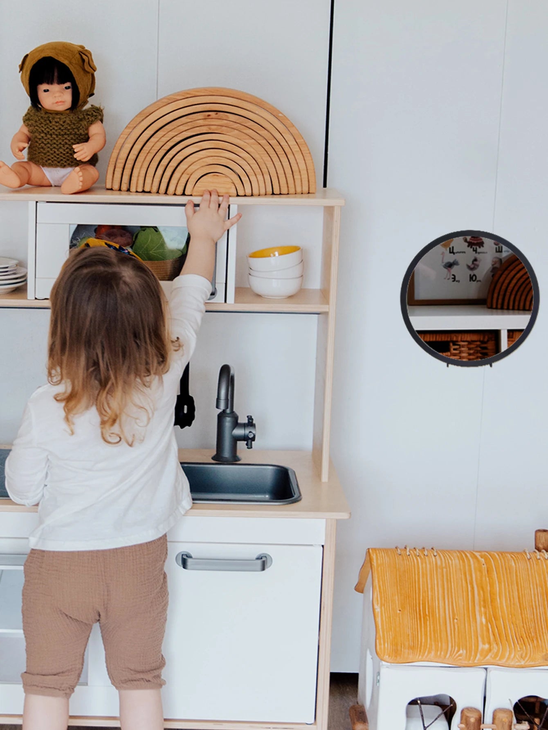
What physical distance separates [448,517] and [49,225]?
142 cm

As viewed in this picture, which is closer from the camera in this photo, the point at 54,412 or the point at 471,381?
the point at 54,412

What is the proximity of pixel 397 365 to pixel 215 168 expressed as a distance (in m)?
0.80

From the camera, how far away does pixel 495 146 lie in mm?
2264

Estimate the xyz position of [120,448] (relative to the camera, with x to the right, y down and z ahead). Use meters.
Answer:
(-0.31, 0.17, 1.64)

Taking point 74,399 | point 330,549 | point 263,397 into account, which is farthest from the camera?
point 263,397

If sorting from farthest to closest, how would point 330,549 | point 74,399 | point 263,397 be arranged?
point 263,397
point 330,549
point 74,399

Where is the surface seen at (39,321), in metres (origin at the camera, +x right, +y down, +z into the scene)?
(-0.67, -0.12, 2.30)

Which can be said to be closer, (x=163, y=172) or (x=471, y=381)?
(x=163, y=172)

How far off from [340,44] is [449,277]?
0.71 metres

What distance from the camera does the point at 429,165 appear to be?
2270 millimetres

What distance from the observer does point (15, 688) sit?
199 centimetres

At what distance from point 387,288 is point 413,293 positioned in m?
0.08

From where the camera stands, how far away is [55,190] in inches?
79.7

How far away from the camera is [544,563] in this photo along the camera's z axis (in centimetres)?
209

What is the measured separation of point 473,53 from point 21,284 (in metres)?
1.38

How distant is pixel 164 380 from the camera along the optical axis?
1.69 meters

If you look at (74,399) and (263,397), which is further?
(263,397)

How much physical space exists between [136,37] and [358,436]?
4.21 feet

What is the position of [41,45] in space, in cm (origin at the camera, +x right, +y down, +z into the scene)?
(-58, -80, 202)

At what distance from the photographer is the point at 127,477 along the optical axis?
1.67 meters

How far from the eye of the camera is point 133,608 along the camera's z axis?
1725mm

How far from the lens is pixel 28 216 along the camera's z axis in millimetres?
2098
